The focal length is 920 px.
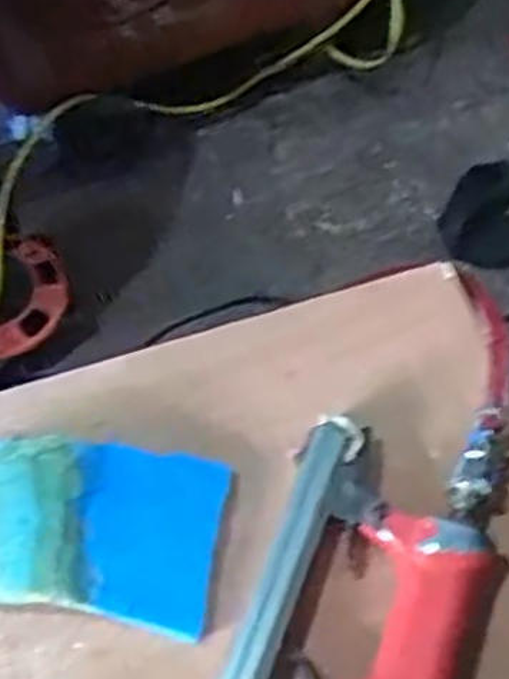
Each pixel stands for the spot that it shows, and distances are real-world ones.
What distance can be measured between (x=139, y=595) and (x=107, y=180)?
41.16 inches

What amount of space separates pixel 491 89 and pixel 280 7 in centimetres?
34.8

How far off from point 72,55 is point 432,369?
932mm

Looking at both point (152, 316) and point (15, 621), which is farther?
point (152, 316)

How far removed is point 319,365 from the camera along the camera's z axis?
1.783 feet

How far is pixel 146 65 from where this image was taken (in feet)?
4.597

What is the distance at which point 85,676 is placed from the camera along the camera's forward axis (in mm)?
458

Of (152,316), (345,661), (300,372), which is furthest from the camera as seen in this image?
(152,316)

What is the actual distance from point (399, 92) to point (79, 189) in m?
0.514

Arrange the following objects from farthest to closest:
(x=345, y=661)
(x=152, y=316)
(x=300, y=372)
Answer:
1. (x=152, y=316)
2. (x=300, y=372)
3. (x=345, y=661)

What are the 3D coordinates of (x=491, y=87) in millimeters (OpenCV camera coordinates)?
(365, -385, 1507)

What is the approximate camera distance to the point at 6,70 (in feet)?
4.231

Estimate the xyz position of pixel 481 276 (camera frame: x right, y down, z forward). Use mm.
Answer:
(331, -89, 1388)

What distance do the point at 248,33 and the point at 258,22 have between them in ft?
0.072

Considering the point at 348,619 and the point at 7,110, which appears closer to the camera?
the point at 348,619

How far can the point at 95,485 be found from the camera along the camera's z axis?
1.577ft

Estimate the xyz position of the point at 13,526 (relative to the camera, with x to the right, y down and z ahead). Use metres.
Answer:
(-0.124, 0.096, 0.463)

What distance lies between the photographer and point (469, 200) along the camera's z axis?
1.458m

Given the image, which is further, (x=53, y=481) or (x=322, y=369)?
(x=322, y=369)

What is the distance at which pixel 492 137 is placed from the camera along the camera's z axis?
1.484 m

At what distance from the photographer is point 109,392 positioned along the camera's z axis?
535 millimetres

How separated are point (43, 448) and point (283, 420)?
0.442 ft

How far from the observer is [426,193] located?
146.4 cm
